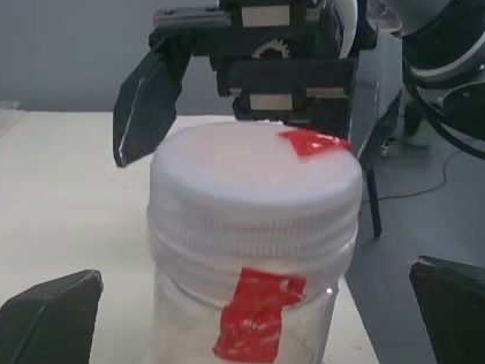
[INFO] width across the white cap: 0.037m
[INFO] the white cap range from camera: 0.068m
